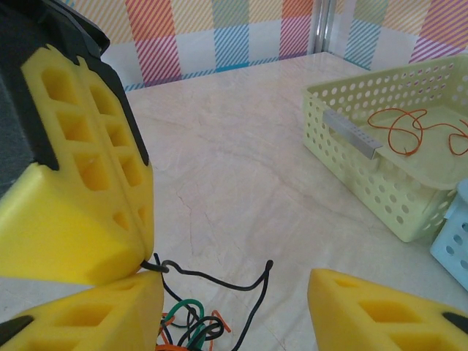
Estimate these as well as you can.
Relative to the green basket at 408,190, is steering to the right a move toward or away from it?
toward
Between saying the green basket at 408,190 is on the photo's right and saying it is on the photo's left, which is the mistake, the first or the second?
the second
